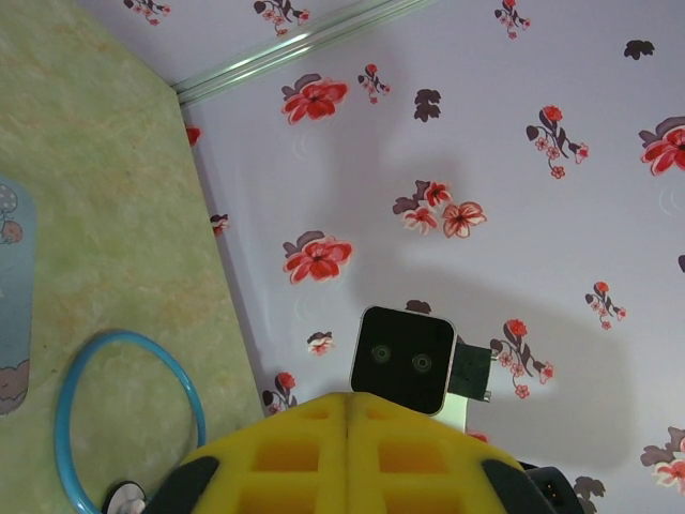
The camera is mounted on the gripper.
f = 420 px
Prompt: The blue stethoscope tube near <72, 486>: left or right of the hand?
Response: Left.

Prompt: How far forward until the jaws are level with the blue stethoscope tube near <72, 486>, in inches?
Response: 3.8in.

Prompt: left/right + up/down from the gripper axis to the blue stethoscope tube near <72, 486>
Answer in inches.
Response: 7.3in left, 7.9in down.

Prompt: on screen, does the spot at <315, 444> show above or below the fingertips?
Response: Below.

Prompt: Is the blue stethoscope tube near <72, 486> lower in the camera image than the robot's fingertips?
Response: Yes.

